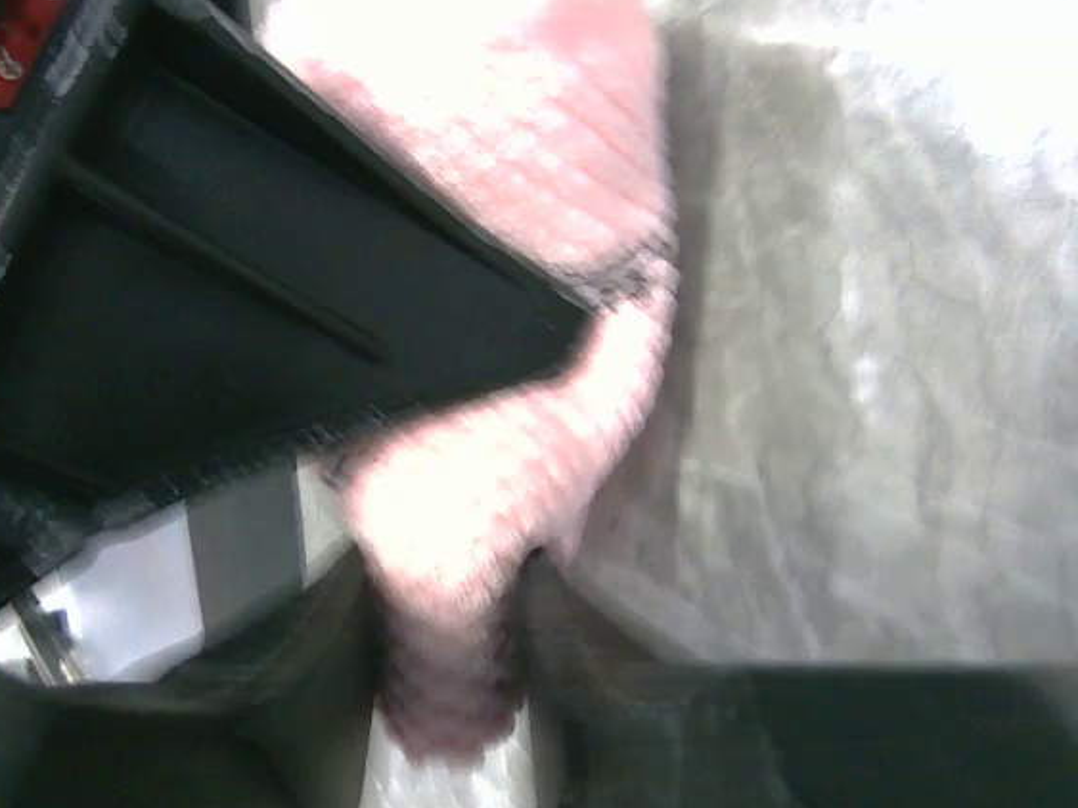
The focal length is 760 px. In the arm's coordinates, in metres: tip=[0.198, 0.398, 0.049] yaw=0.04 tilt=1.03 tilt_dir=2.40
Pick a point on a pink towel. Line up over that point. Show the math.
Pink towel: at (510, 90)
Where the gripper would land: (576, 498)
Error right in the picture ≈ 0.021 m (measured parallel to the ground, though from here the point appears left of the landing spot)
Error up in the picture ≈ 0.078 m
Picture right, in the arm's axes = (cos(yaw), sin(yaw)) = (cos(0.04), sin(0.04)) = (0.999, 0.040)
Picture up, in the arm's axes = (-sin(yaw), cos(yaw)) = (-0.040, 0.999)
Move = error right * picture right + error up * picture up = 0.021 * (0.999, 0.040) + 0.078 * (-0.040, 0.999) = (0.018, 0.079) m
New position = tip + move = (0.198, 0.398) + (0.018, 0.079) = (0.216, 0.477) m
Length of the move = sqrt(0.018^2 + 0.079^2) = 0.081 m
Lined up before the move (within 0.02 m)? 0.081 >= 0.02, so no
